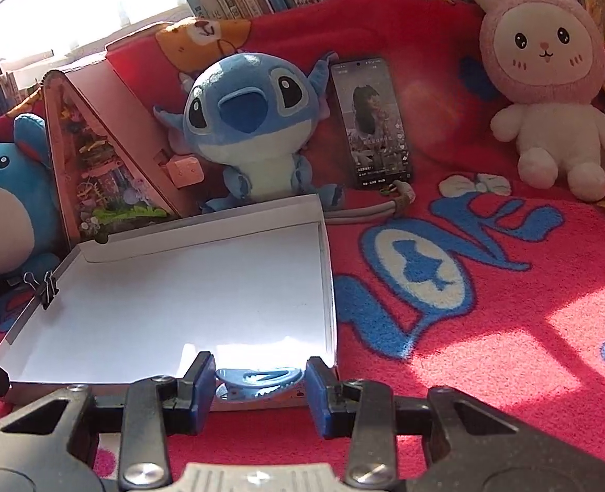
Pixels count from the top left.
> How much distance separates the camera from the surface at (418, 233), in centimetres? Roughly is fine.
about 36 cm
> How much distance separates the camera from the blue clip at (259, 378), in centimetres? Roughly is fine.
about 14 cm
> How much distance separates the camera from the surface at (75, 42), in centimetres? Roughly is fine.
about 61 cm
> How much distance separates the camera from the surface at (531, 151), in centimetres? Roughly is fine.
about 38 cm
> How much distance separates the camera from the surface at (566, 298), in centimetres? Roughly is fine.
about 25 cm
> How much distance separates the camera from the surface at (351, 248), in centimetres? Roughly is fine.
about 36 cm
